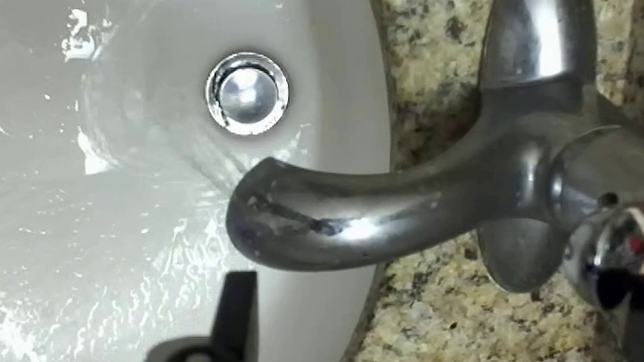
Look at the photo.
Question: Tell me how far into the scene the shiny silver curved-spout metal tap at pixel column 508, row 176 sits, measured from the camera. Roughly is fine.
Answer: about 248 millimetres

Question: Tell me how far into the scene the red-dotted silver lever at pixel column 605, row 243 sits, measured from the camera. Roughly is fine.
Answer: about 154 millimetres

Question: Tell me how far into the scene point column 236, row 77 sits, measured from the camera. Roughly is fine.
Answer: about 430 millimetres

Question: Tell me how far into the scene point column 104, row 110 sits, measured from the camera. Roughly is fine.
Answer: about 411 millimetres

